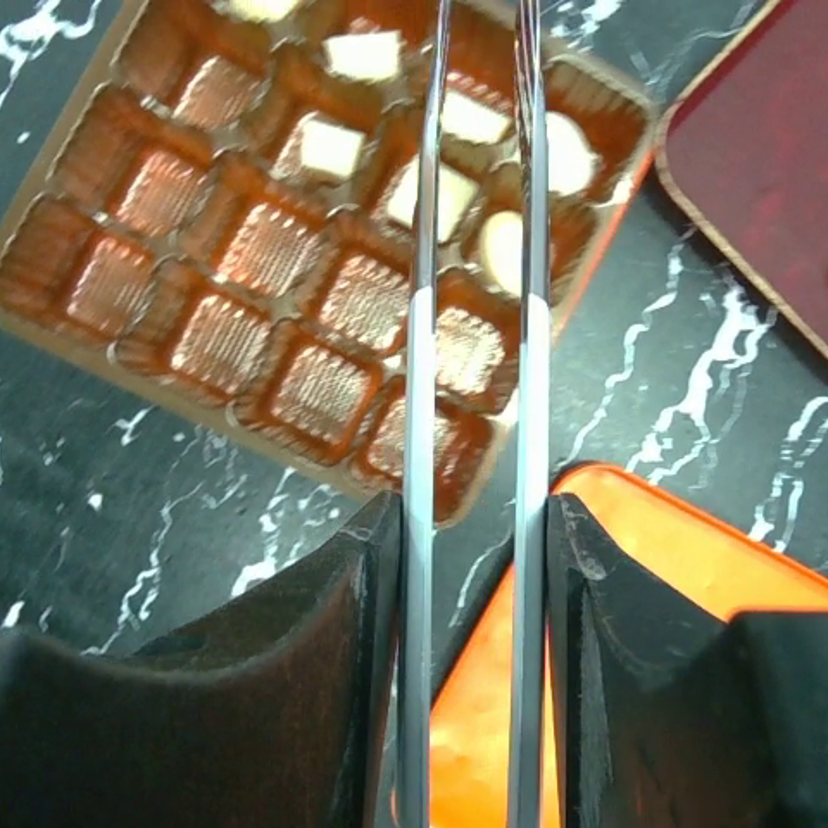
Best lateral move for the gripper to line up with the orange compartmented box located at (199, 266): left.
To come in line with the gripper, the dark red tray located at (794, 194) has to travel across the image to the left.
